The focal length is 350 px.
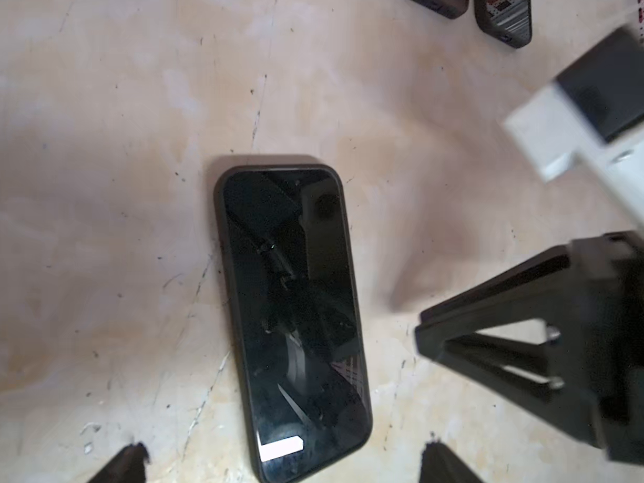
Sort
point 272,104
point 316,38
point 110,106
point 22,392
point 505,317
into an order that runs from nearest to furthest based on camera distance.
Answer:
1. point 22,392
2. point 110,106
3. point 505,317
4. point 272,104
5. point 316,38

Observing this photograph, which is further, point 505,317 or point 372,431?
point 372,431

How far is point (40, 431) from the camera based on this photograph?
0.120 m

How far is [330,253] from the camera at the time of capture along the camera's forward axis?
0.201m

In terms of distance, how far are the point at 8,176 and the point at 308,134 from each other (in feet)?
0.474

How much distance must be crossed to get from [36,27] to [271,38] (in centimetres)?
11.1

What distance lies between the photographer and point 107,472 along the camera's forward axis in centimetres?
7.2

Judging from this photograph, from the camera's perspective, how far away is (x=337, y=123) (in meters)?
0.223

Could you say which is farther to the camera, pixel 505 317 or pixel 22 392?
pixel 505 317

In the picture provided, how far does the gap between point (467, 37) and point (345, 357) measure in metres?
0.266

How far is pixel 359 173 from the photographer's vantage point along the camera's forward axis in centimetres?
23.0

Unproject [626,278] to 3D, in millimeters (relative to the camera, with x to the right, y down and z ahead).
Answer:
(118, 14, 153)

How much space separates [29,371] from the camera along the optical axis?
0.121 meters

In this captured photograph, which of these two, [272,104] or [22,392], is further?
[272,104]

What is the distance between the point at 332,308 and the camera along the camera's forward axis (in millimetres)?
199

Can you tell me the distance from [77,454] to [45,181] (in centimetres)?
10.2

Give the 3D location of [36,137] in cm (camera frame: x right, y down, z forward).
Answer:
(-11.3, -3.8, 13.1)

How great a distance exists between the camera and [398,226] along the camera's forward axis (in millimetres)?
245

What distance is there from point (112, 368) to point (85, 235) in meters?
0.053

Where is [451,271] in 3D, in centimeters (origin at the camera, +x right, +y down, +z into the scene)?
(9.4, 2.2, 27.3)

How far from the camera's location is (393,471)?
223 millimetres

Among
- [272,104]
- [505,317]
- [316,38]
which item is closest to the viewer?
[505,317]

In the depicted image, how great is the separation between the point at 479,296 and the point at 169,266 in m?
0.158
